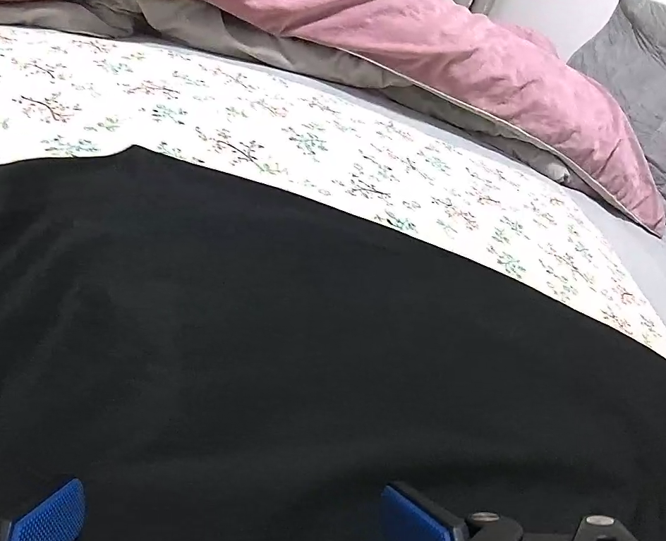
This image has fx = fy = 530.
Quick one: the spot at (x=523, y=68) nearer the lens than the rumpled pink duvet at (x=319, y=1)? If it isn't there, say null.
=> No
